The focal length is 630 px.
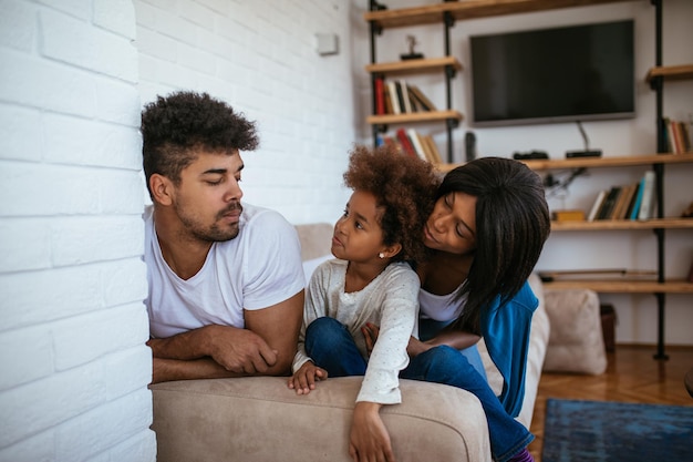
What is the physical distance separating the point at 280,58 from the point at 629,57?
6.69 ft

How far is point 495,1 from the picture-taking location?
11.9 ft

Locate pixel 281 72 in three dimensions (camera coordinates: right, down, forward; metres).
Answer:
(-0.32, -0.77, 3.06)

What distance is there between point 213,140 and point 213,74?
122 centimetres

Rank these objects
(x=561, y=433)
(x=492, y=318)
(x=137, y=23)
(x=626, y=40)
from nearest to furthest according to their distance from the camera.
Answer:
1. (x=492, y=318)
2. (x=137, y=23)
3. (x=561, y=433)
4. (x=626, y=40)

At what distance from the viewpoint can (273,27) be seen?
2992 millimetres

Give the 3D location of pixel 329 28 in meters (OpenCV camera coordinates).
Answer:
(-0.10, -1.22, 3.77)

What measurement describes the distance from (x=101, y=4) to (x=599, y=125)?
3.37 meters

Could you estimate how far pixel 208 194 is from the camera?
4.34 ft

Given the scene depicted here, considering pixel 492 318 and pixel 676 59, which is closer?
pixel 492 318

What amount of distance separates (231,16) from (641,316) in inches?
115

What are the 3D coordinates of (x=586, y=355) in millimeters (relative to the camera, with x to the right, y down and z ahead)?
(1222, 632, 3188)

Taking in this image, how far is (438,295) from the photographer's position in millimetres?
1605

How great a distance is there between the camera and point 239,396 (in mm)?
1230

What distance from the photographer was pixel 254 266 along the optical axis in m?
1.39

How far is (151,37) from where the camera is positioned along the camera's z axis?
208 cm

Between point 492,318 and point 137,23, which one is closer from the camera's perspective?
point 492,318

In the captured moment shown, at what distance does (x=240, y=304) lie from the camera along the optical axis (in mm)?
1424

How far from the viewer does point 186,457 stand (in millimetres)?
1243

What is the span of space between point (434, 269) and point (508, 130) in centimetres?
258

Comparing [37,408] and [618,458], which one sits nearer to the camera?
[37,408]

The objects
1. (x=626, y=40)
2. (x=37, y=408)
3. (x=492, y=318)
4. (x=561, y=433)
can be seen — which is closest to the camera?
(x=37, y=408)

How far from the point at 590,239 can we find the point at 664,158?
2.22 ft
